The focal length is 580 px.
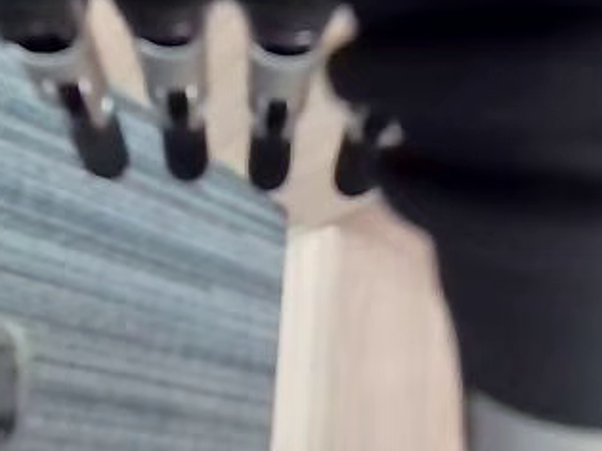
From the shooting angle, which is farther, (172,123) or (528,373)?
(172,123)

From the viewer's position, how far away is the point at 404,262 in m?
0.62

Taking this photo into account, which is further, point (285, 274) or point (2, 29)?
point (285, 274)

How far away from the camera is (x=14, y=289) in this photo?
424 millimetres

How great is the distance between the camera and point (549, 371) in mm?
55

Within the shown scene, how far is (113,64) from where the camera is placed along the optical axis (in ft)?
1.49

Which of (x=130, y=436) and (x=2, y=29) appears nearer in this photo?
(x=2, y=29)

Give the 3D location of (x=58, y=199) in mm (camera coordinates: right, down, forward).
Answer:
(-200, -22, 469)

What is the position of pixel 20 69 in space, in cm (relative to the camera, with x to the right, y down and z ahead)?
(-23.3, -12.8, 48.2)

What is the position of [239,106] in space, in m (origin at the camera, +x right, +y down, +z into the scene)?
(-0.049, -0.092, 0.462)

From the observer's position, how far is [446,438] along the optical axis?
0.60 metres

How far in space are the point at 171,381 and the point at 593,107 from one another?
482 mm

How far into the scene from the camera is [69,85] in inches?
5.50

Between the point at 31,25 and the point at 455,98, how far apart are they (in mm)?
92

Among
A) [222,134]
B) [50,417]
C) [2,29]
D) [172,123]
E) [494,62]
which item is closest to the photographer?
[494,62]

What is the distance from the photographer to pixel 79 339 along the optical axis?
0.45 metres

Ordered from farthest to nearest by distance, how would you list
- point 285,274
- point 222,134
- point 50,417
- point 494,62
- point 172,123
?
point 285,274
point 222,134
point 50,417
point 172,123
point 494,62

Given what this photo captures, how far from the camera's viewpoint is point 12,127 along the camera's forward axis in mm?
464

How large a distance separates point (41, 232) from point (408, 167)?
0.45 metres

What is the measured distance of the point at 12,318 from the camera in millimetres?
417

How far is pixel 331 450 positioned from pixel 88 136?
41.5 cm

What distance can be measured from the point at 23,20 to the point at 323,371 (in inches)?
18.02

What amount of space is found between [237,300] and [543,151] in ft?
1.71
